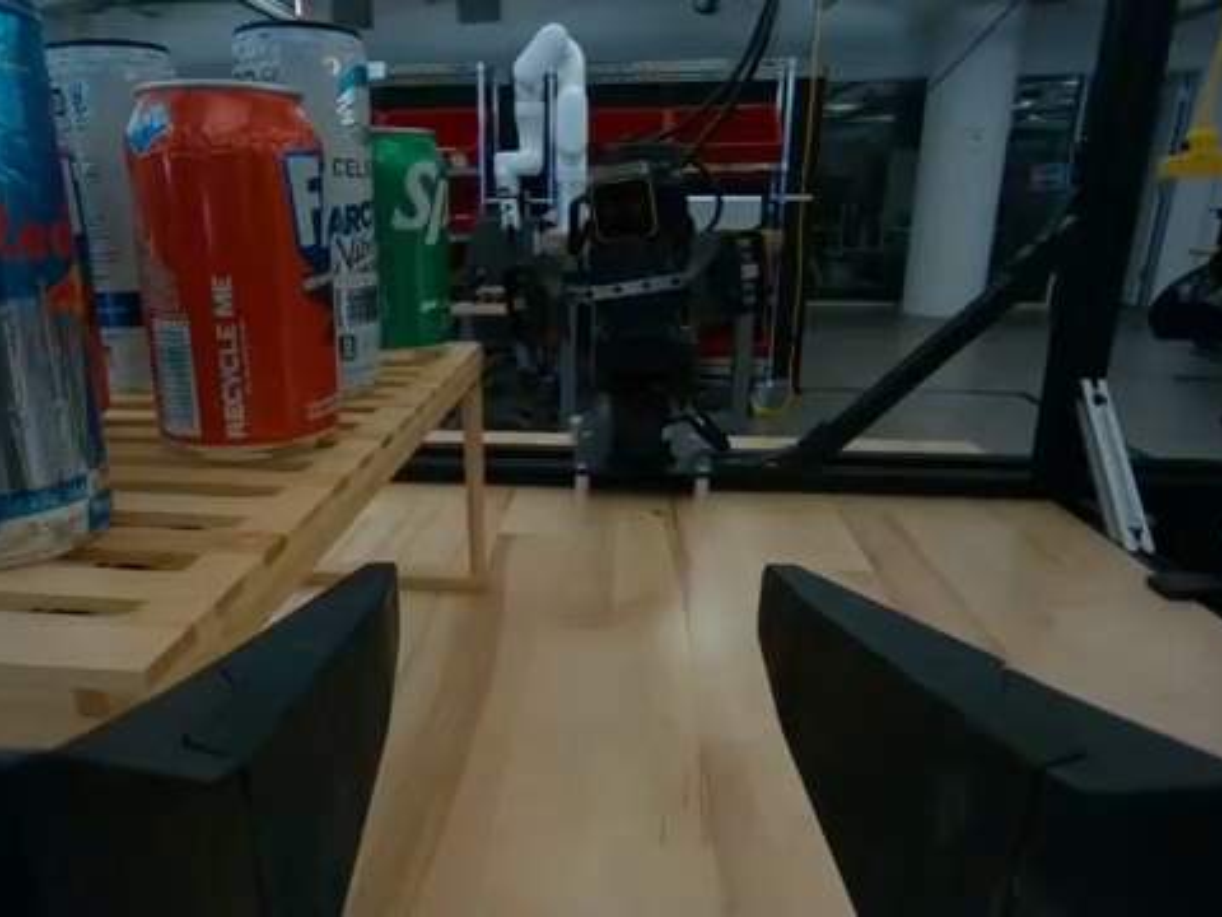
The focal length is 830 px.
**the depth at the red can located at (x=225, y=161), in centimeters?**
About 25.3 centimeters.

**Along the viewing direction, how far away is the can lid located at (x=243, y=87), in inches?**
About 10.1 inches.

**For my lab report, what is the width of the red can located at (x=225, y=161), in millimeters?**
About 59 millimeters.

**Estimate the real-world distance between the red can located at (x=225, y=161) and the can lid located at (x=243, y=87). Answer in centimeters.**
About 2.5 centimeters.

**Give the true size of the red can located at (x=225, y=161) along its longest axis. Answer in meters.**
About 0.118 meters.

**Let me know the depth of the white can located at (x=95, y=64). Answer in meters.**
About 0.351 meters.

